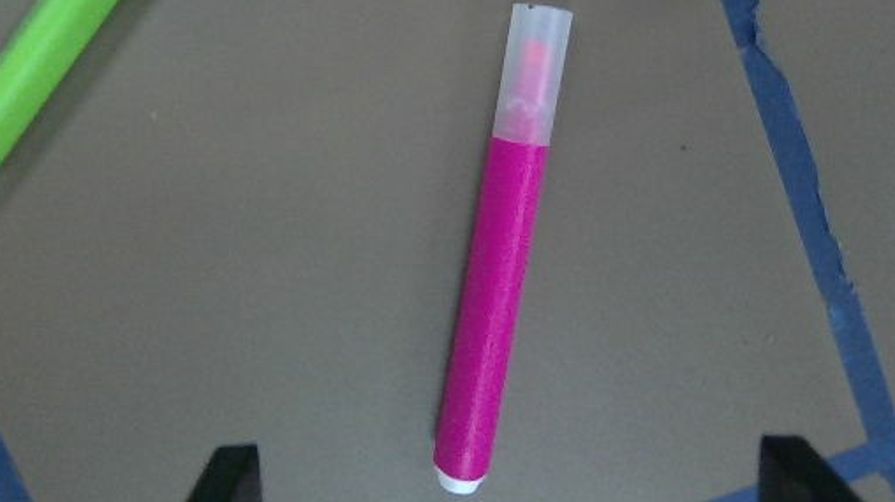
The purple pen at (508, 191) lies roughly 2.8 inches from the fingertips.
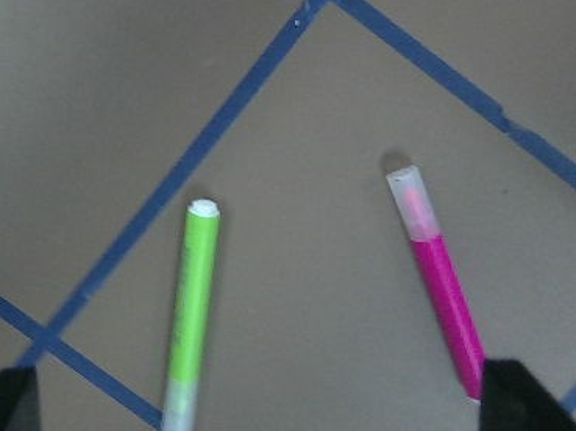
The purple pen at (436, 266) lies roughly 9.0 inches from the fingertips.
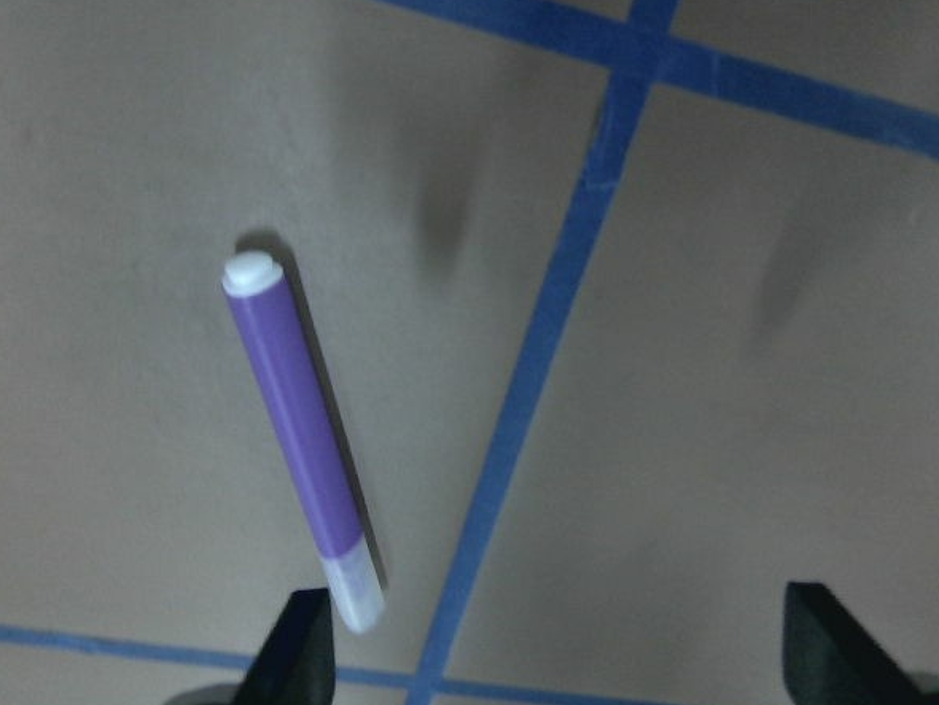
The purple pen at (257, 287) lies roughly 4.0 inches from the fingertips.
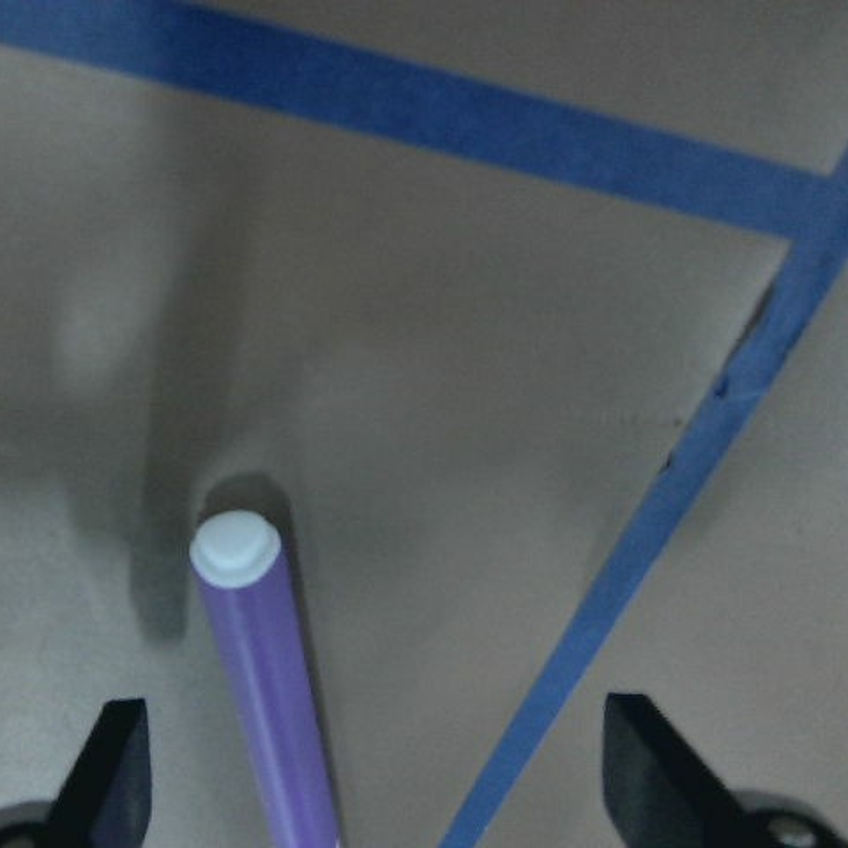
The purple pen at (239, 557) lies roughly 2.0 inches from the fingertips.
